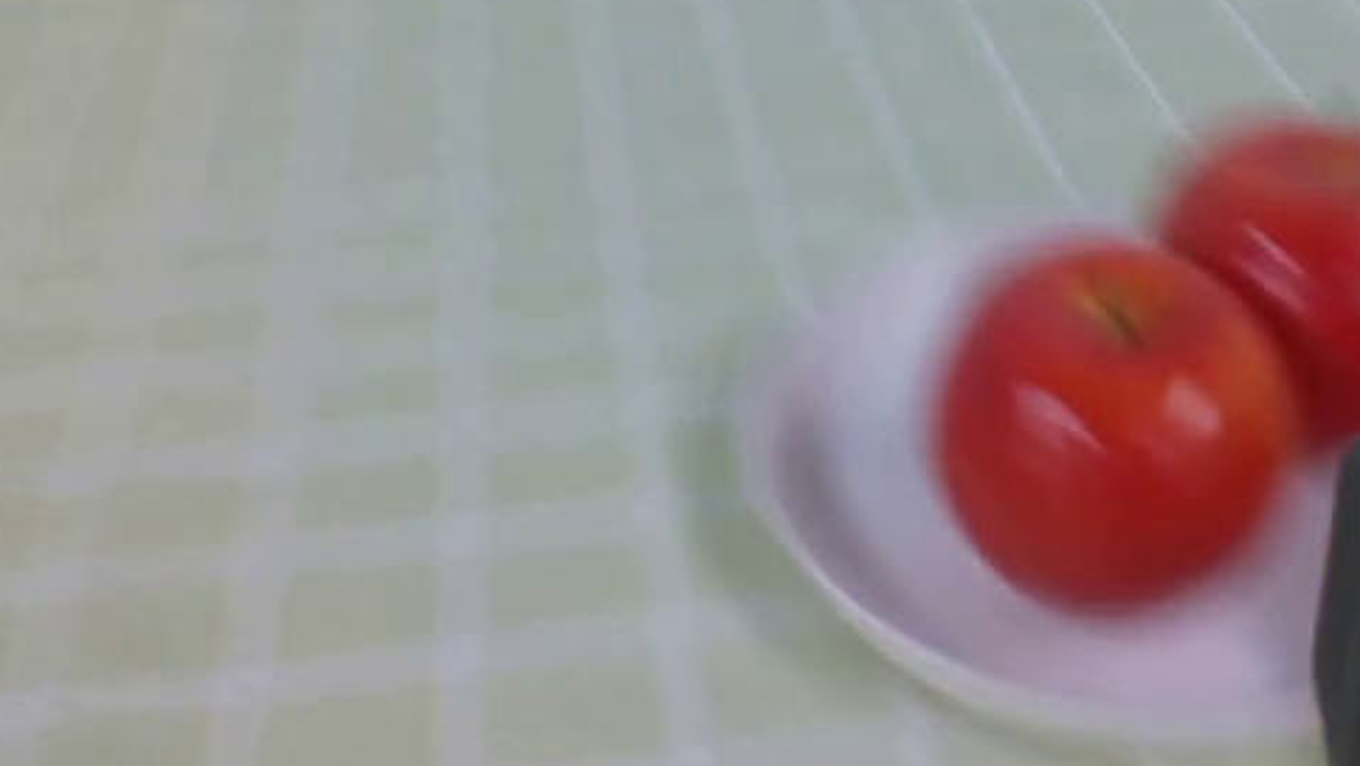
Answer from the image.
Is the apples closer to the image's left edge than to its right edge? No.
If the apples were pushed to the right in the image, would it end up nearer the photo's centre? No.
